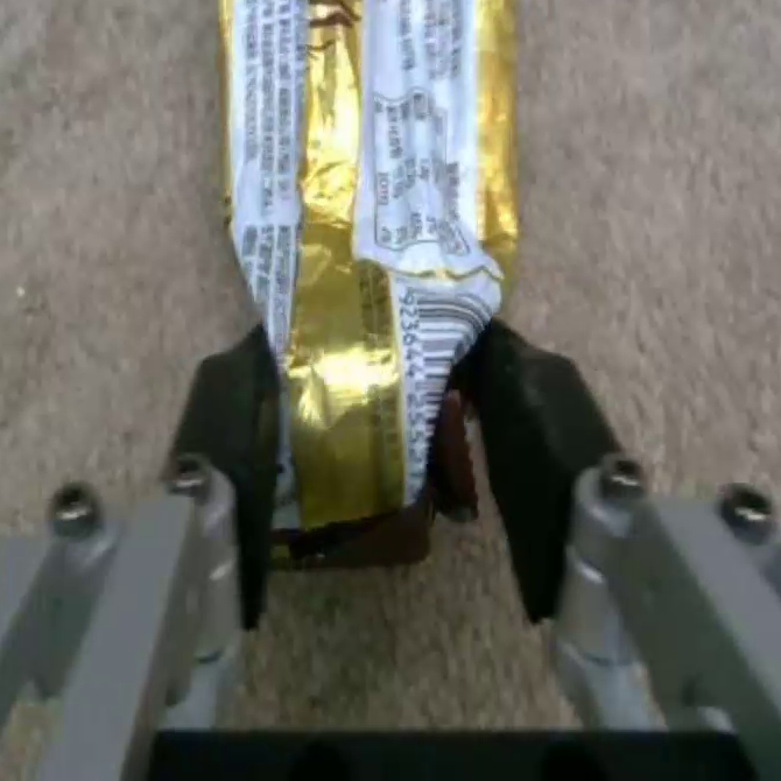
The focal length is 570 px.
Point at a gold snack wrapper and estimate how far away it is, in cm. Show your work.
Pixel: (368, 54)
Edges: (232, 236), (516, 236)
Size in pixels = 516 − 232 = 284 px
Physical size ≈ 5.7 cm
Distance from the camera = focal length × physical size / size in pixels = 570 × 5.7 / 284 = 11.4 cm
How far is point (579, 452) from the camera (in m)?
0.09
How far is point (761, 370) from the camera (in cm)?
13.7
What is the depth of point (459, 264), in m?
0.11
